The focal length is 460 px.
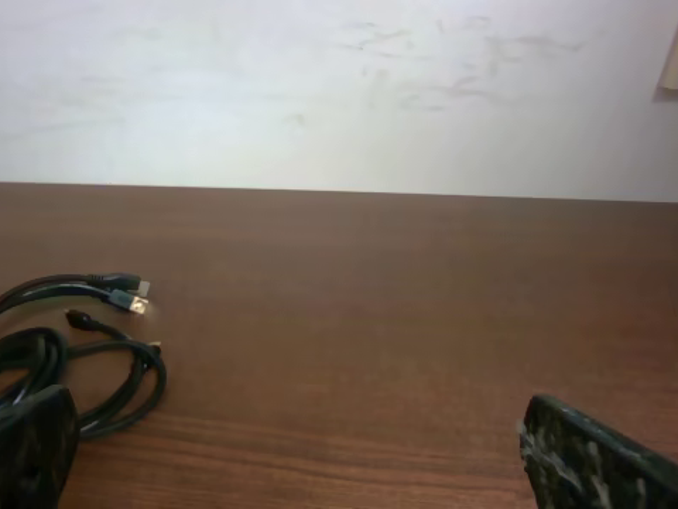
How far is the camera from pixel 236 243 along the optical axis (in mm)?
499

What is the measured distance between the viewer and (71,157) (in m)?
0.615

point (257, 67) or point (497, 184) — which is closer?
point (257, 67)

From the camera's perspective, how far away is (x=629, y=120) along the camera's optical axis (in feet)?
1.880

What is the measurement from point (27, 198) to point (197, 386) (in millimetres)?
460

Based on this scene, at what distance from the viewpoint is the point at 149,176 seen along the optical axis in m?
0.626

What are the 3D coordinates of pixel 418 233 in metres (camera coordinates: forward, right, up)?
(0.529, 0.089, 0.023)

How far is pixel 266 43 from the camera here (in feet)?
1.761

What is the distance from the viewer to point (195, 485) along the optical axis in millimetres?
255

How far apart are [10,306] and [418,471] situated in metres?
0.316

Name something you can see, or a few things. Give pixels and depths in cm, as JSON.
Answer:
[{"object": "pale wall", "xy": [277, 85], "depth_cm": 56.2}]

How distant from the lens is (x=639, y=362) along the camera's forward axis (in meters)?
0.359

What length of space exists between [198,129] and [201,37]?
0.112m

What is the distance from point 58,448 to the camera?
83 millimetres

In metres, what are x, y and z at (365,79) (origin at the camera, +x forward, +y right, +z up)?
(0.556, 0.031, 0.211)

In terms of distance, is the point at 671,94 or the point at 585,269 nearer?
the point at 585,269

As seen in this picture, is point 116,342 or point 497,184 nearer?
point 116,342

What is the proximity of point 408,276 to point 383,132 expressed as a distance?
222mm
